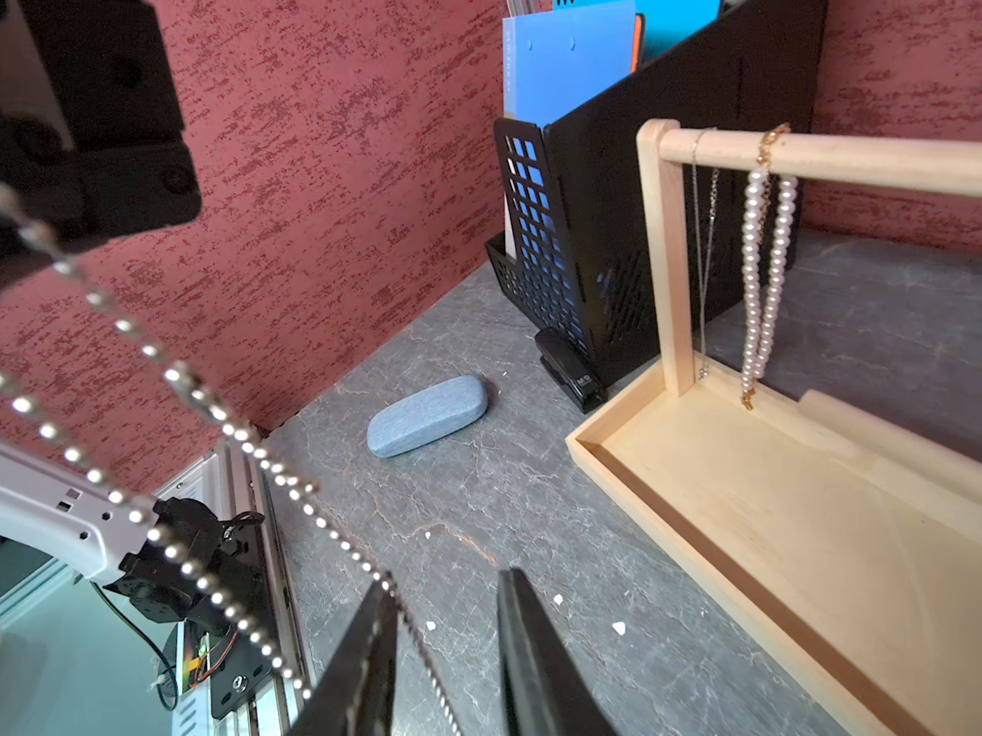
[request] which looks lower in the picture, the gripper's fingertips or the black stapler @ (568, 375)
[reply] the gripper's fingertips
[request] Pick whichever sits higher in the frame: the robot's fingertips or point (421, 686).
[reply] the robot's fingertips
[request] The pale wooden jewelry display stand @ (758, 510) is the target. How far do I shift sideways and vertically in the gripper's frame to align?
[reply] 0.243 metres to the right / 0.155 metres down
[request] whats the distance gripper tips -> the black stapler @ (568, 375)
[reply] 0.377 metres
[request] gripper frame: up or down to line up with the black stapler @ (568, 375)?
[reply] down
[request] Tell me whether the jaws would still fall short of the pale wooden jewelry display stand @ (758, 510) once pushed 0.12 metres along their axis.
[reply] yes
